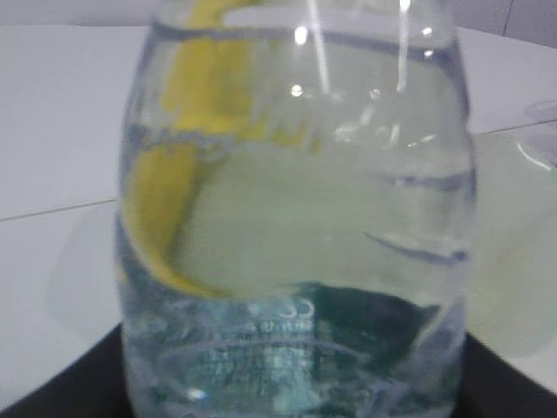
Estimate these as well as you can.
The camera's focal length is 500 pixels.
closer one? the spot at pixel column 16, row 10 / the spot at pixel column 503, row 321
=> spot at pixel column 503, row 321
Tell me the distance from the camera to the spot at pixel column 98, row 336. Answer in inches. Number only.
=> 7.6
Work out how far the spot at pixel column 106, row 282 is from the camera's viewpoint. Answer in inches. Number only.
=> 8.6
